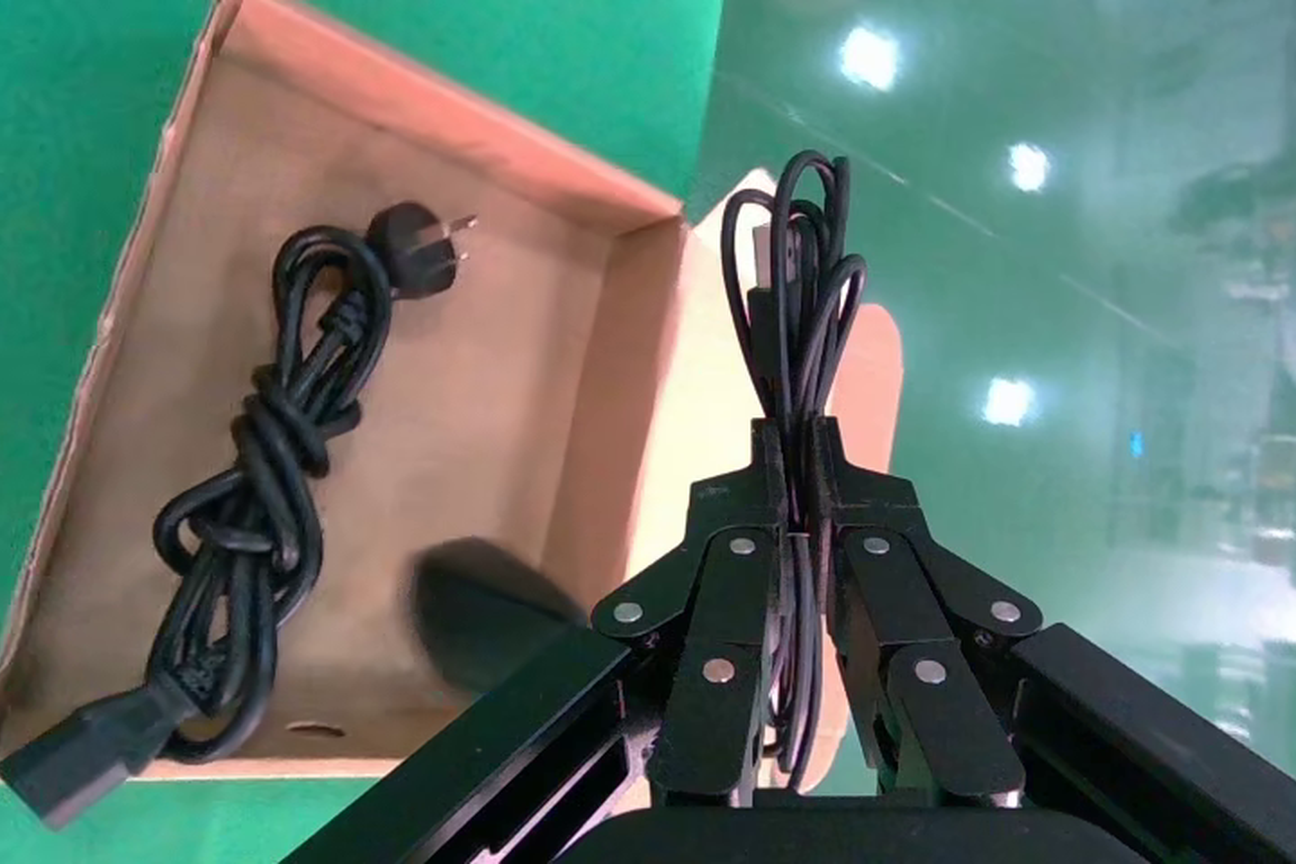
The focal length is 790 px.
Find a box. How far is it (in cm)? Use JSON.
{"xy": [557, 395], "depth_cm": 32.8}
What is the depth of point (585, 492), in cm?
31.6
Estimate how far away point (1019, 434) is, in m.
1.622
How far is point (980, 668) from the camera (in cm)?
10.0
